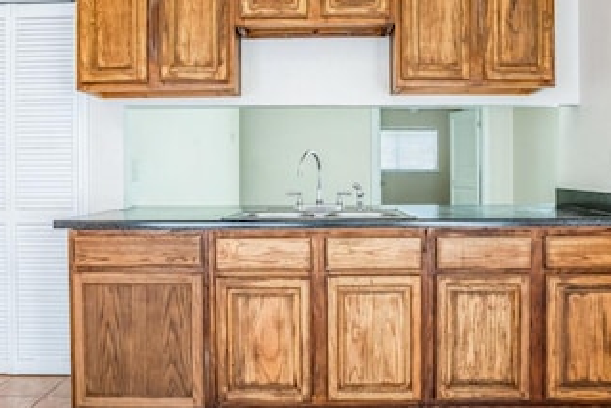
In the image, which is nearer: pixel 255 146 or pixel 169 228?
pixel 169 228

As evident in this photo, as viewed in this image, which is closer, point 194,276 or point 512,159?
point 194,276

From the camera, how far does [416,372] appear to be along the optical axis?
303 cm

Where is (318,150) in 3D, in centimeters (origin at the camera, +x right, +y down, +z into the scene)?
(8, -29, 379)

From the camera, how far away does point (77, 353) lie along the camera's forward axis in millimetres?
3096

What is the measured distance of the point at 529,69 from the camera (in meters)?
3.30

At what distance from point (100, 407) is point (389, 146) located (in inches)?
77.4

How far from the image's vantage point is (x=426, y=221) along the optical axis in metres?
3.00

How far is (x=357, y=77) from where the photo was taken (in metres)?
3.68

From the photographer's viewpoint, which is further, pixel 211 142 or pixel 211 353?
pixel 211 142

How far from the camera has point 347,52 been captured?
3.68 m

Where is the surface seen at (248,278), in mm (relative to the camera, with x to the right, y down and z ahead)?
(-250, 326, 3050)

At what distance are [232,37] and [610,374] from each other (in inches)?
90.7

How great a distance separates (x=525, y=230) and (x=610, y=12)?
3.74 ft

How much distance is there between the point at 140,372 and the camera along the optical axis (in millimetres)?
3078

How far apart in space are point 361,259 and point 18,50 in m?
2.24

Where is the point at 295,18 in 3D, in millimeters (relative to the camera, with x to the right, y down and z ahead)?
(-44, -890, 3301)

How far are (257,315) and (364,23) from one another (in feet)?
4.80

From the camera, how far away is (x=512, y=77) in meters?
3.31

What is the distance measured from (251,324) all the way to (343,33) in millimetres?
1563

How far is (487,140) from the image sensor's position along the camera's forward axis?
384 cm
